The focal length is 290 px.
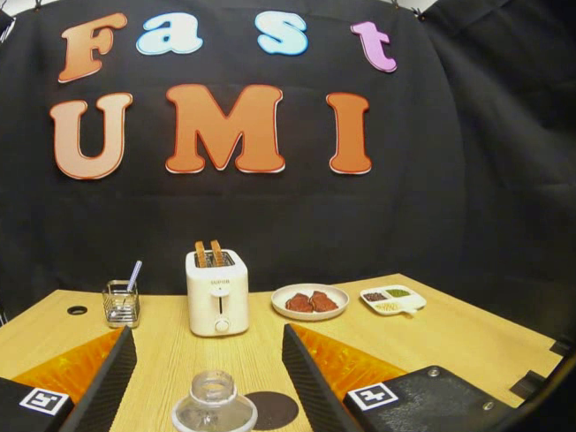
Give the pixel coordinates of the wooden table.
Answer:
[457, 339]

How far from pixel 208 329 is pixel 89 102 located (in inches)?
29.99

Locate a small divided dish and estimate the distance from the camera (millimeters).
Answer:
(393,299), 663 millimeters

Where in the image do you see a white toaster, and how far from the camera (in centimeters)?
(218, 291), 48.3 centimeters

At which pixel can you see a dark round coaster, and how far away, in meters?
[274,411], 0.297 meters

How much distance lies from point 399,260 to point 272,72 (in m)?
0.81

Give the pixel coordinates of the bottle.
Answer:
(213, 427)

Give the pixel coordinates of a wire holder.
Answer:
[121,305]

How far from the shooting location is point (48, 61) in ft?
1.83

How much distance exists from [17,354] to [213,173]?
26.50 inches

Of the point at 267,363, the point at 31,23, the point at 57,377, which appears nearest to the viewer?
the point at 57,377

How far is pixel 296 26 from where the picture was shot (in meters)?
0.81

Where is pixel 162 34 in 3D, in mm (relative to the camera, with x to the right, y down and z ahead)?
(-346, -664, 674)

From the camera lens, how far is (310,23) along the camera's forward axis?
0.82 meters

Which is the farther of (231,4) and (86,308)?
(231,4)

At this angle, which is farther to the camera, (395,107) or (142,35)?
(395,107)

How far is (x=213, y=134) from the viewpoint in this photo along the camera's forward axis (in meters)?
0.73

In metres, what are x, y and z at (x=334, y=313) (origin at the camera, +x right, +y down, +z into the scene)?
(0.110, 0.235, 0.588)

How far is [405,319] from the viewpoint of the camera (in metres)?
0.58

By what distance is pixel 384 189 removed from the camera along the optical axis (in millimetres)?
922

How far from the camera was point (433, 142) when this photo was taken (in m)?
0.99

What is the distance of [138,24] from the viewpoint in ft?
2.12

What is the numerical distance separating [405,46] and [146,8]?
1.04 metres
